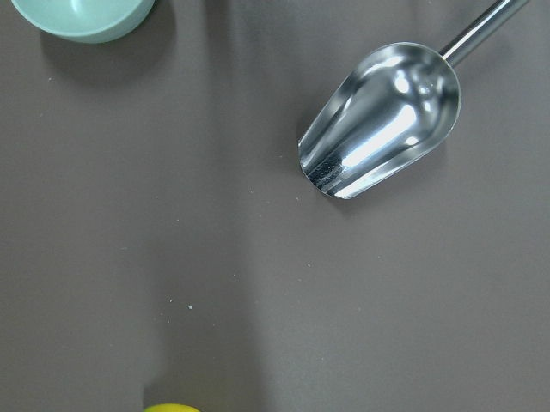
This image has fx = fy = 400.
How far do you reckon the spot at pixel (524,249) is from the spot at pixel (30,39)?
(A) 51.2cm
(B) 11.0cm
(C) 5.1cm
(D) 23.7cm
A
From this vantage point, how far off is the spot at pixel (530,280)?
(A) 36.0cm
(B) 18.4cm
A
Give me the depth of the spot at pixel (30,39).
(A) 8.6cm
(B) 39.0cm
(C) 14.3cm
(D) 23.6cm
B
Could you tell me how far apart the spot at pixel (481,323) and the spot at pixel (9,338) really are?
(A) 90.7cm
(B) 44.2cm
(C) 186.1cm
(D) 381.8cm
B
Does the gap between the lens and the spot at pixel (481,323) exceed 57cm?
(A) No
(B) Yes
A
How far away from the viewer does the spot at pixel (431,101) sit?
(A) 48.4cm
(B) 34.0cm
B
